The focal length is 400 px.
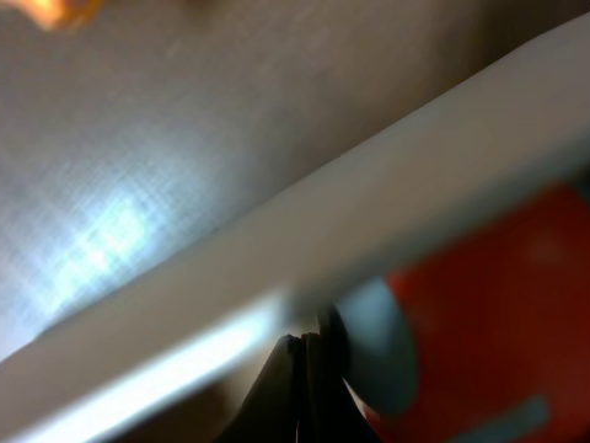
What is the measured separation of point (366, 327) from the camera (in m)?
0.09

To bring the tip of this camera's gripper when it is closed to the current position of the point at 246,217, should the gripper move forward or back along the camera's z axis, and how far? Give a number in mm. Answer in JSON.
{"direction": "forward", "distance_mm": 31}

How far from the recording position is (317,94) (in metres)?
0.12

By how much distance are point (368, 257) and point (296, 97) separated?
57 mm

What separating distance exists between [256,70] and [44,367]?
0.355ft

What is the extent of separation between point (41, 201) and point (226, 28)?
0.08 m

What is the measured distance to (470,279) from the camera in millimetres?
84

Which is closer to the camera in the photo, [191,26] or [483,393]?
[483,393]

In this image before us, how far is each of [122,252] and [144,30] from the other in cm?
6.8

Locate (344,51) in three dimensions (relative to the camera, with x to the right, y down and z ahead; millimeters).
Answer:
(15, -50, 117)

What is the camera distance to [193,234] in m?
0.13

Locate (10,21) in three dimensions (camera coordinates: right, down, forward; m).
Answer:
(-0.083, -0.058, 0.116)

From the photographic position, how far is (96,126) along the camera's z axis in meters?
0.12

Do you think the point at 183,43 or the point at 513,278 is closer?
the point at 513,278

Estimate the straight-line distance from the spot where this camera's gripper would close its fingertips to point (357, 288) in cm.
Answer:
2.5

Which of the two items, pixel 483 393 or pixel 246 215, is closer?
pixel 483 393

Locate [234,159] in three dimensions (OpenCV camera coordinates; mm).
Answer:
(-19, -19, 123)

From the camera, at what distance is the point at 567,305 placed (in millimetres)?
84

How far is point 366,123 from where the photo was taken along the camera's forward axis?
4.75 inches

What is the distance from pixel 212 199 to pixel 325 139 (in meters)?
0.04

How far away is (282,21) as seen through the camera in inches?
4.56

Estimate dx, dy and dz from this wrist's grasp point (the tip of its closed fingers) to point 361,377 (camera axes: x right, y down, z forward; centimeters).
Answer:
(1.4, 0.0, -0.8)

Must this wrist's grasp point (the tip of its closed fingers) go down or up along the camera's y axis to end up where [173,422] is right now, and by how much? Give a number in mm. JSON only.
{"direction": "down", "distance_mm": 37}

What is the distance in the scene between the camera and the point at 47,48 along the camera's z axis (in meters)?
0.12
